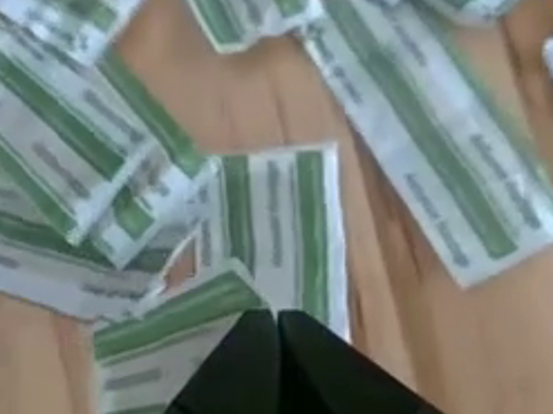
Please tell me the depth of the spot at pixel (460, 397) as seen from the camera. [centimetres] Format: JSON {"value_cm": 18.8}
Under 13cm from the camera, the spot at pixel (95, 101)? Format: JSON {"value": false}
Now find how far the spot at pixel (95, 101) is from the spot at pixel (460, 397). [centimetres] Format: JSON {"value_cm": 12.9}
Report the depth value at the spot at pixel (83, 77). [centimetres] Format: JSON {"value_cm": 21.0}
how far away is the spot at pixel (361, 168) from the camera in this shot
[centimetres] Format: JSON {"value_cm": 19.8}
The spot at pixel (45, 383) is how far from the camera? [centimetres] Format: JSON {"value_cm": 20.3}
